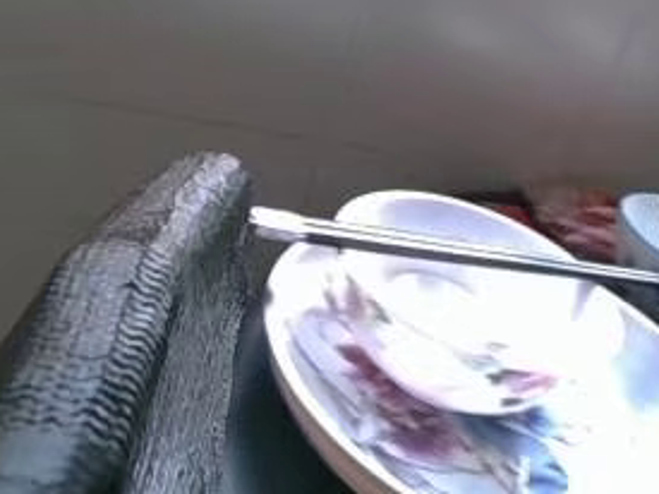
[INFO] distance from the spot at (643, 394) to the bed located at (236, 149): No bed in view
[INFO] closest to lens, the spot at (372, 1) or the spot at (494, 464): The spot at (494, 464)
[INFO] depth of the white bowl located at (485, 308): 446 mm
